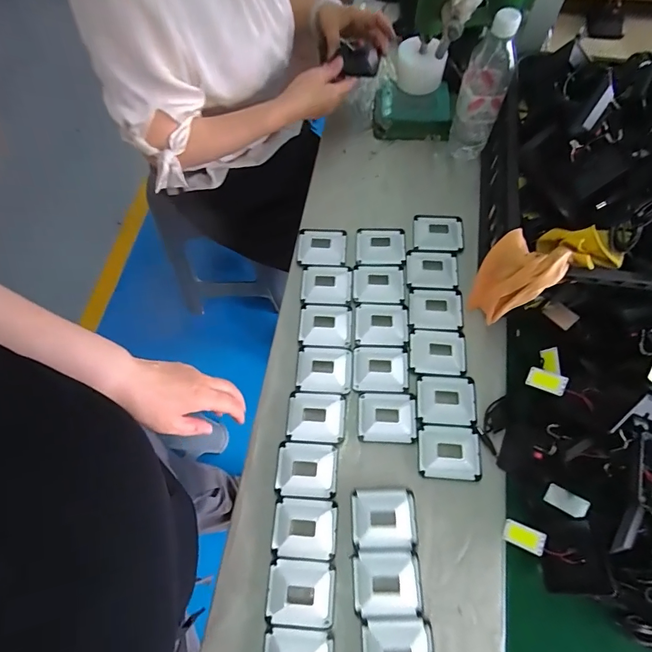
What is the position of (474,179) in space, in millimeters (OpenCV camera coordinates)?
(267, -264, 729)

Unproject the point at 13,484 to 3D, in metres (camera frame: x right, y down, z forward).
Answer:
(-0.238, 0.120, 0.308)

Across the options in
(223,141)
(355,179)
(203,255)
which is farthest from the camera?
(203,255)

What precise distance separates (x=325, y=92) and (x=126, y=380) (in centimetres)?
54.7

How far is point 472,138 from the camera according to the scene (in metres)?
0.71

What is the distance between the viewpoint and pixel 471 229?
0.68 metres

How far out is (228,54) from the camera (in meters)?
0.64

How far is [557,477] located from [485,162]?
519 millimetres

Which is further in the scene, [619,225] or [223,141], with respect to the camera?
[223,141]

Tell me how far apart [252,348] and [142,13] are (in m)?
1.06

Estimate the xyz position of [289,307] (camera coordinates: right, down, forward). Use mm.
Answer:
(-56, -29, 633)

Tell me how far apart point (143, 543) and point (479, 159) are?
751 millimetres

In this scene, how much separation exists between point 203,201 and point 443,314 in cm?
53.5

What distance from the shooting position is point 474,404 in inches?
21.90

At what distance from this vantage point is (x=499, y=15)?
540 mm

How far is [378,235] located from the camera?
0.67m

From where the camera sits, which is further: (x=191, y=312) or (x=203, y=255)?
(x=191, y=312)

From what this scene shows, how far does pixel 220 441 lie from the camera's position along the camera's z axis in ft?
4.14

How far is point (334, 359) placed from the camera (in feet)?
1.90

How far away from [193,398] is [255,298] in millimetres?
946

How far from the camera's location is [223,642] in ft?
1.58

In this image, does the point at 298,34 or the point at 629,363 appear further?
the point at 298,34

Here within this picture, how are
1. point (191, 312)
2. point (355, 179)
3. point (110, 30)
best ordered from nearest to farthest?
point (110, 30), point (355, 179), point (191, 312)
